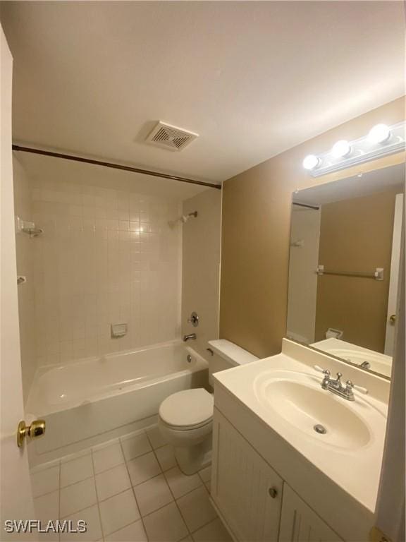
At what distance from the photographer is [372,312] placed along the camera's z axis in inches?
40.9

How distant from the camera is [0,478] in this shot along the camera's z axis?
500 millimetres

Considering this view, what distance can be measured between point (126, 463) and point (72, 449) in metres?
0.43

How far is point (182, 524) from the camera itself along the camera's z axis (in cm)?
121

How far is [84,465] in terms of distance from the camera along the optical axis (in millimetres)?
1548

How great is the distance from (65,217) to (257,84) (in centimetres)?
203

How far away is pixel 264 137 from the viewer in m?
1.26

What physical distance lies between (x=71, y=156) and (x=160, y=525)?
2.30 metres

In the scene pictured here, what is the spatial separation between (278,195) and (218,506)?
6.04 ft

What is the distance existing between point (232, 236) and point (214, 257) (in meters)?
0.33

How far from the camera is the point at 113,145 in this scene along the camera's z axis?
140cm

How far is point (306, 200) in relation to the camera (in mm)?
1309

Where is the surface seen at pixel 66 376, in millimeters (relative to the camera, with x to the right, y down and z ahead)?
(-1354, 1046, 2154)

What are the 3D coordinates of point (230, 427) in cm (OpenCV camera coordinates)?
(13, 76, 105)

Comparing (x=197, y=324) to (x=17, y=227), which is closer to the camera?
(x=17, y=227)

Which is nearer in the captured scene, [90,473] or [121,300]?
[90,473]

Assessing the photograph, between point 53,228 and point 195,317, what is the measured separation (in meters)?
1.68

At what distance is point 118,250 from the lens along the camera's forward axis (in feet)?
7.88

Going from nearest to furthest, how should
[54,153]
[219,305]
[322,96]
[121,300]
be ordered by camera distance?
[322,96]
[54,153]
[219,305]
[121,300]

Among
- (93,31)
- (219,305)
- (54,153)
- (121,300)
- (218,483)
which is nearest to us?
(93,31)

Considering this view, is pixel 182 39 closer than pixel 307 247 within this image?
Yes

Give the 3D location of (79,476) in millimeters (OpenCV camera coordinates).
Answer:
(-835, 1386, 1464)

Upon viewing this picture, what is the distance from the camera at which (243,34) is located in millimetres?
675
